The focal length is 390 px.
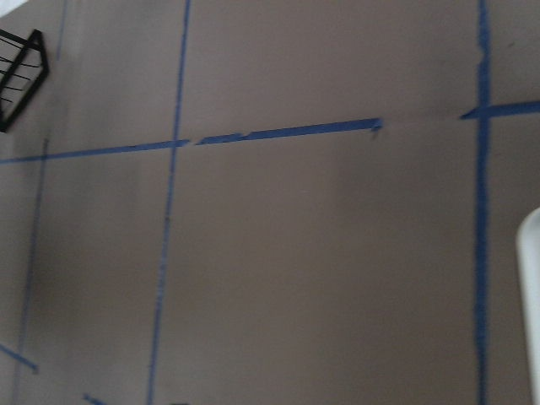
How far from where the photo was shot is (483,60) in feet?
1.111

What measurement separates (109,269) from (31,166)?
0.374m

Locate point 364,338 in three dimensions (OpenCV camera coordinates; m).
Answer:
(0.088, 0.130, 0.369)

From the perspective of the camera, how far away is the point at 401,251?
1.178 feet

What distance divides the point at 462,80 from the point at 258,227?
25.7 cm

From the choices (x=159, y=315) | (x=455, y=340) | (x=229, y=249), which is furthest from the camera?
(x=159, y=315)

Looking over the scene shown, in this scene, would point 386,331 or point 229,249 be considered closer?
point 386,331

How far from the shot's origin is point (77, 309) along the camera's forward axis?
660 mm

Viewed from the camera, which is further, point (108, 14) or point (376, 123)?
point (108, 14)

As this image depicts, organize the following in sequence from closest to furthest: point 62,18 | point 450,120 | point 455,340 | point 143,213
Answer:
1. point 455,340
2. point 450,120
3. point 143,213
4. point 62,18

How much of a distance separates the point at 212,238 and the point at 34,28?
778 millimetres

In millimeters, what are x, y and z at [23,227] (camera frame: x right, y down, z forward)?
(-520, 55, 816)

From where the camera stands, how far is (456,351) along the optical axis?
1.056 ft

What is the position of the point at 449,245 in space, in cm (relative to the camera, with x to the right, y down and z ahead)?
(15.4, 3.8, 33.6)

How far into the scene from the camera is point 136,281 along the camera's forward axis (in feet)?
1.890

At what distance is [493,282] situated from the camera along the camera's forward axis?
1.027ft

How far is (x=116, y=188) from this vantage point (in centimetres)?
63.5

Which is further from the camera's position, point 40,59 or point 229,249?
point 40,59

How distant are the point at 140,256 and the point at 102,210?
0.132 m

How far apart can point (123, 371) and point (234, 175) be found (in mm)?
337

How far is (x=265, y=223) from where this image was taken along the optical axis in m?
0.453

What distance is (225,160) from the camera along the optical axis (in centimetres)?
50.2

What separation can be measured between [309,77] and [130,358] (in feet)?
1.504
